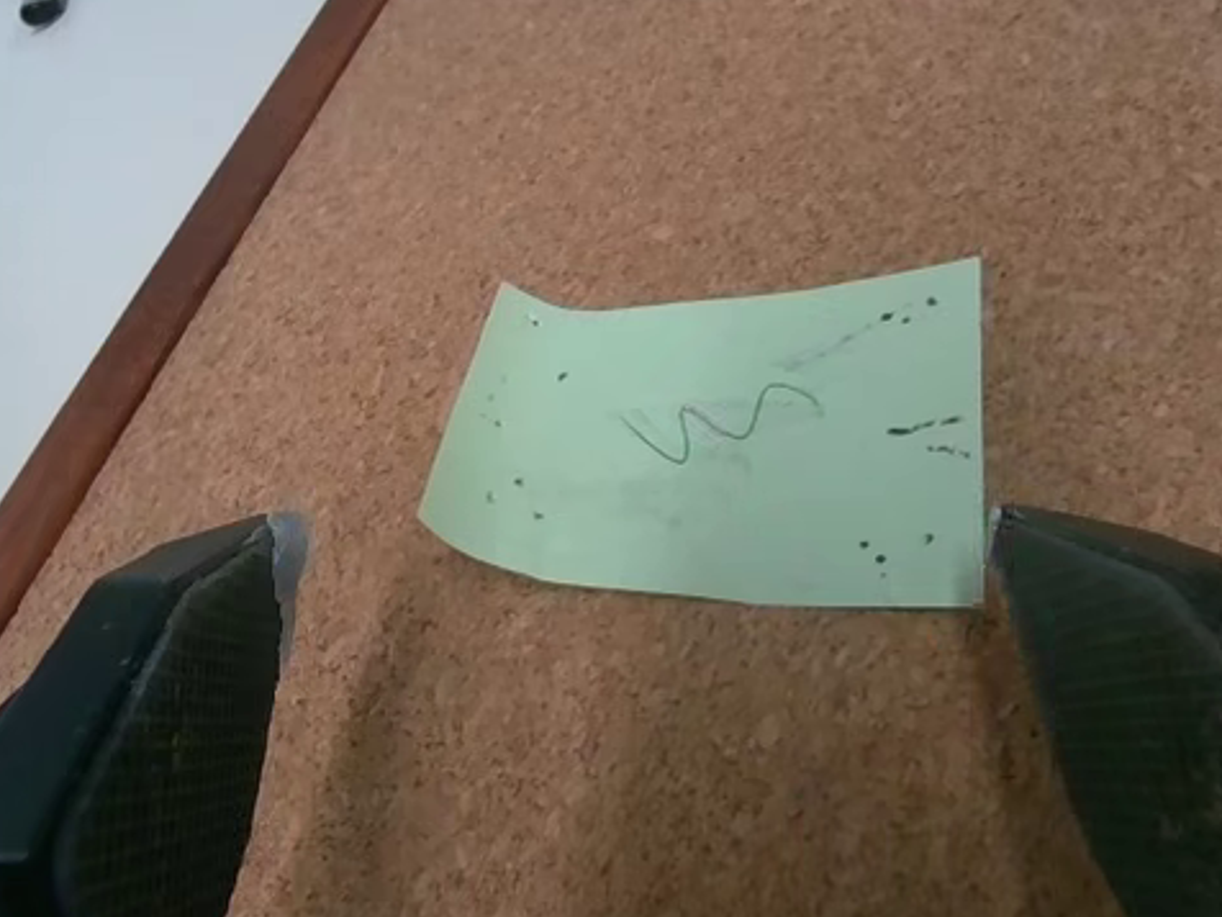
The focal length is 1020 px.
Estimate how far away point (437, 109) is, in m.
0.22
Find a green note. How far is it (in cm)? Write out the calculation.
Location: (776, 445)
Edges: (443, 444), (980, 433)
Apparent size = √((980 − 443)² + (444 − 433)²) = 537 px
Physical size ≈ 7.8 cm
Depth = focal length × physical size / apparent size = 1020 × 7.8 / 537 = 14.8 cm
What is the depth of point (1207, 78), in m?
0.15
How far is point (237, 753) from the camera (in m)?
0.09
